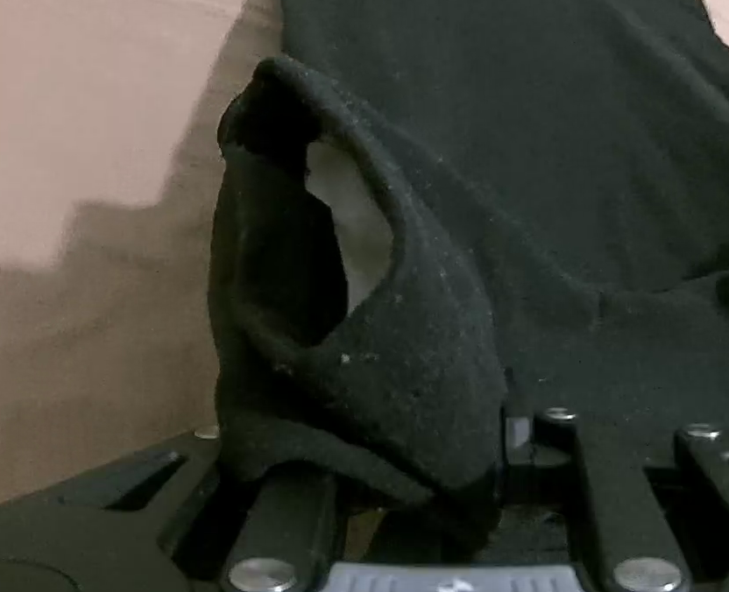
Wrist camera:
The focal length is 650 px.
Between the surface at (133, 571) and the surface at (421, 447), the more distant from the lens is the surface at (421, 447).
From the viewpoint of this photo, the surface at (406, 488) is 0.10 m away.
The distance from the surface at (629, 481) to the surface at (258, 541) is 0.05 m.
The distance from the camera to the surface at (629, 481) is 0.08 m.
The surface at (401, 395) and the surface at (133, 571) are 0.05 m apart.
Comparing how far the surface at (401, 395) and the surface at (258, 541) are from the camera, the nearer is the surface at (258, 541).
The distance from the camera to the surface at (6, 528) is 0.07 m.
